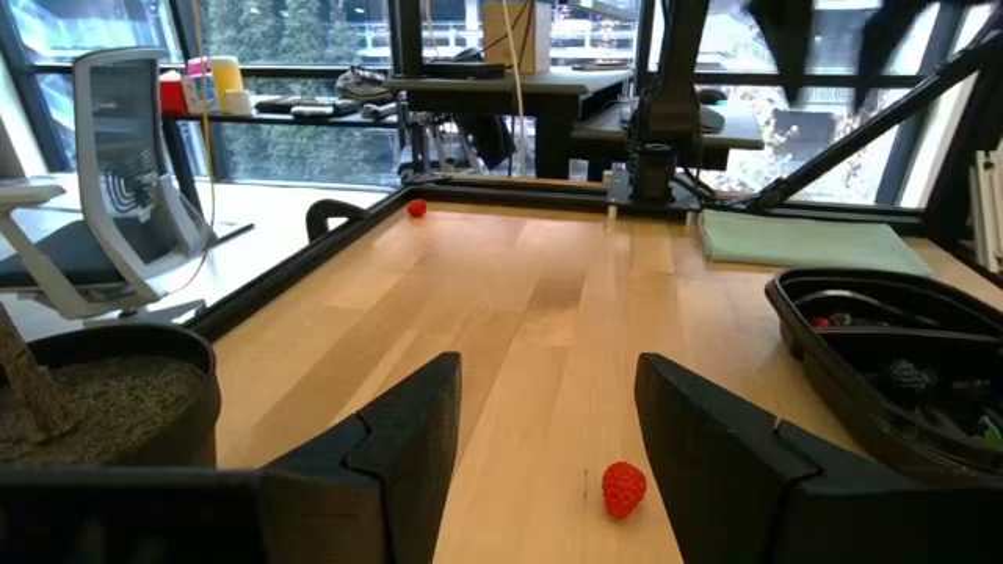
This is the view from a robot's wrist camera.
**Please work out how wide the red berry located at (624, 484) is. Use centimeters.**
2.2cm

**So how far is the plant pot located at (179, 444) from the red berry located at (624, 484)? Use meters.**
0.222m

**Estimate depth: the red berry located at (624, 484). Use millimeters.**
282mm

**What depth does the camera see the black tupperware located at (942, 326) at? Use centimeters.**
40.8cm

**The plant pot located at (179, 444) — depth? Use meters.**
0.219m

